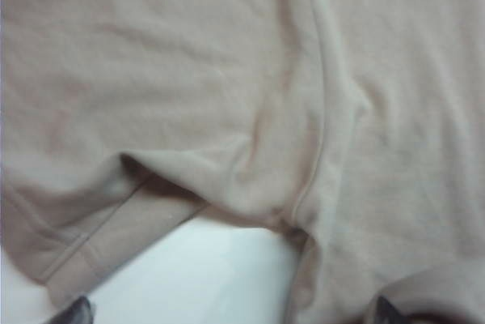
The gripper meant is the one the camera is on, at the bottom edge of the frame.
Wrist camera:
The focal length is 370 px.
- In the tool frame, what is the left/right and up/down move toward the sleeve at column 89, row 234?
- Left: 71 millimeters, down: 30 millimeters
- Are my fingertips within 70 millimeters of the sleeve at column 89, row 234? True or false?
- False
